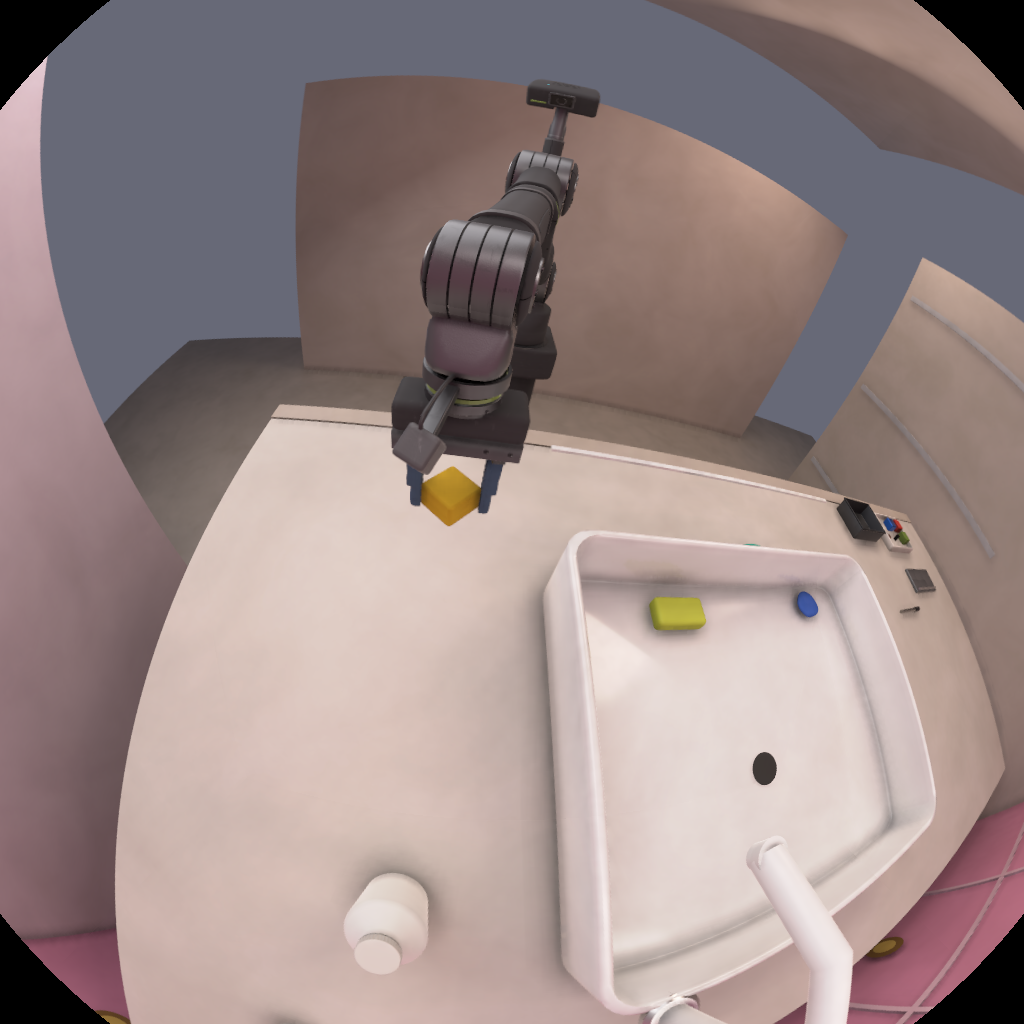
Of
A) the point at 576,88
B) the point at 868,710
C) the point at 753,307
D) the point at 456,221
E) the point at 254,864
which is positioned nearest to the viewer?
the point at 456,221

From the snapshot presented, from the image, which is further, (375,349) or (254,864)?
(375,349)

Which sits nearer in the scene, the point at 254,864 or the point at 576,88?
the point at 254,864

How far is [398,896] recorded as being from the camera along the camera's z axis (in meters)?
0.217

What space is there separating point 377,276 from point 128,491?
167.3 centimetres

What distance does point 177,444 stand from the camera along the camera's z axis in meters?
1.573

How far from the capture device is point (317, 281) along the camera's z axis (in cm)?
177.1

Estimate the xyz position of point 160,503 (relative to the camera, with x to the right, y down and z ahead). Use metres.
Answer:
(-1.654, -0.040, 1.324)

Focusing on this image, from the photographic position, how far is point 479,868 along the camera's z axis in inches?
12.71

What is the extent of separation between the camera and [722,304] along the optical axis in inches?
75.11

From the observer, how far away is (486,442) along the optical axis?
12.52 inches

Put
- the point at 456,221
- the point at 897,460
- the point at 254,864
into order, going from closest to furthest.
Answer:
the point at 456,221 < the point at 254,864 < the point at 897,460

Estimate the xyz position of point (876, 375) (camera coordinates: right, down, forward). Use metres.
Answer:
(1.918, -0.718, 1.339)

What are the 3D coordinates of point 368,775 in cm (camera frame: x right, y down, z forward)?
(-17.3, 31.7, 37.6)

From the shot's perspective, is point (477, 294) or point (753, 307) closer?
point (477, 294)

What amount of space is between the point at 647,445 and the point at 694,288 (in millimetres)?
1018

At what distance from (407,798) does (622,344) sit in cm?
238.3

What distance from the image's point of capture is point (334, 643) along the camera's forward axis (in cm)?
48.0

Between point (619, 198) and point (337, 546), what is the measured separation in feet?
6.763

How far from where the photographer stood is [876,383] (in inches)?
52.97

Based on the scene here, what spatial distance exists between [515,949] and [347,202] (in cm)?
257.1

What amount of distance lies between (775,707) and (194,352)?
12.271 ft

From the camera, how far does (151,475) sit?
4.610ft
